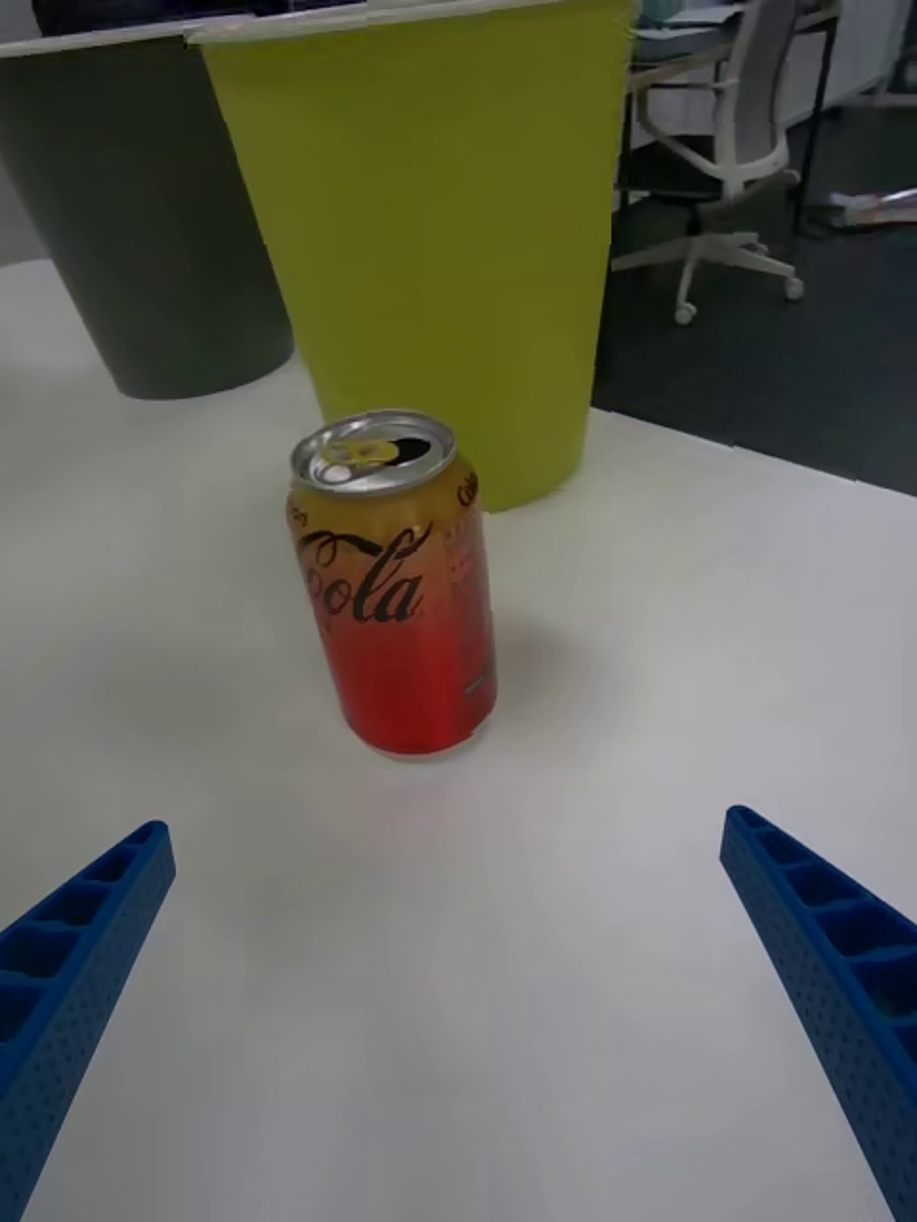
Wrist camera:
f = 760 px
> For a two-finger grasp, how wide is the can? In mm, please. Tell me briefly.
63 mm, roughly.
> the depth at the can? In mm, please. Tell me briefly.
Estimated at 244 mm.
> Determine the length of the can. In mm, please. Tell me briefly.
close to 132 mm
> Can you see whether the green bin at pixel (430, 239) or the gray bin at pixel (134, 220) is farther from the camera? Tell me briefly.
Farther: the gray bin
